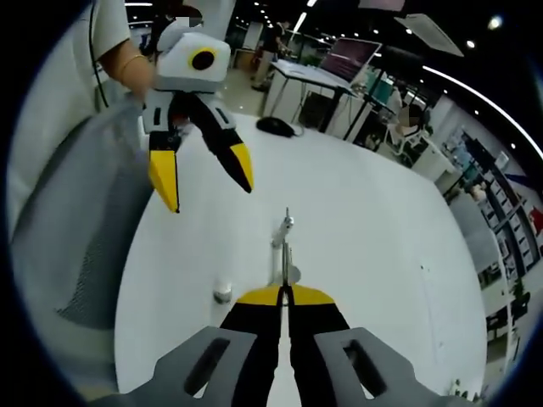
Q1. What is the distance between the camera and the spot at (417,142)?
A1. 254.9 centimeters

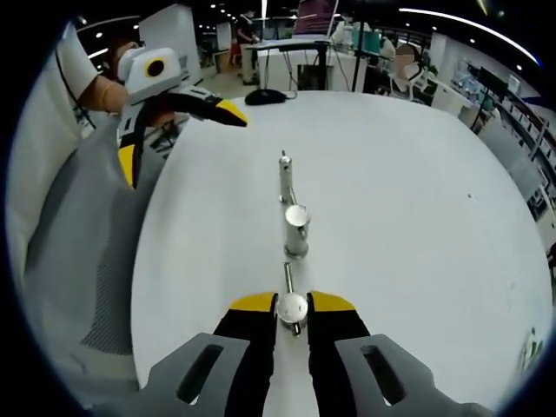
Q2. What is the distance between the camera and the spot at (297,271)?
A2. 17.8 centimeters

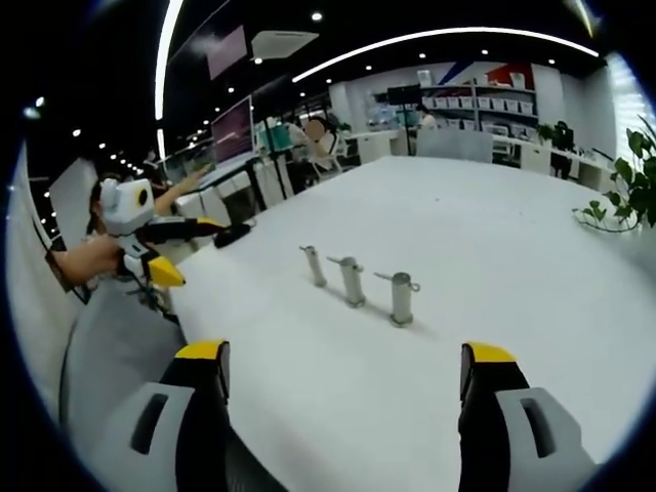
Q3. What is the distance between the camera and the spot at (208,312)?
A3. 30.1 centimeters

